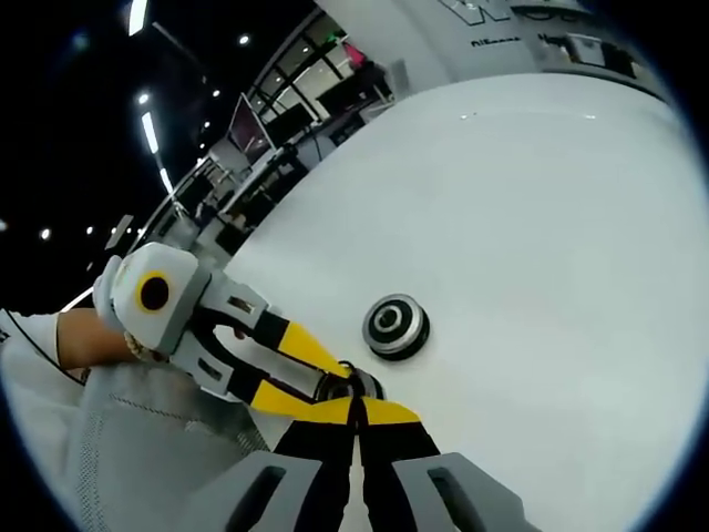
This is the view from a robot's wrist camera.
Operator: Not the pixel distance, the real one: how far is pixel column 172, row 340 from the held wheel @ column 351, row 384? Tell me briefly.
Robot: Close to 13.2 centimeters.
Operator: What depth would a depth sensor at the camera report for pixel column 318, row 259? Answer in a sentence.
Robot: That's 28.4 centimeters.
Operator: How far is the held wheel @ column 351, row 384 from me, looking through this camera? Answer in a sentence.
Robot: I'd say 13.1 centimeters.
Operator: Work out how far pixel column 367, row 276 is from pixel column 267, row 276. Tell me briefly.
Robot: Best guess: 19.4 centimeters.
